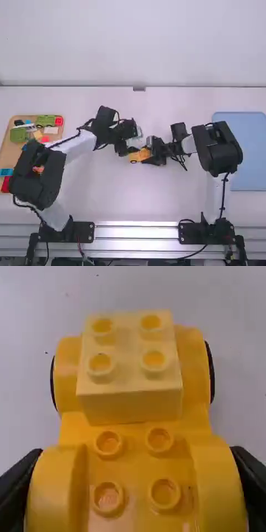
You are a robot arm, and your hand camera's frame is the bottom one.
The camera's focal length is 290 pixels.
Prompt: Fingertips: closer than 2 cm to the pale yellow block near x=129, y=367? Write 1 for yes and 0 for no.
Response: 0

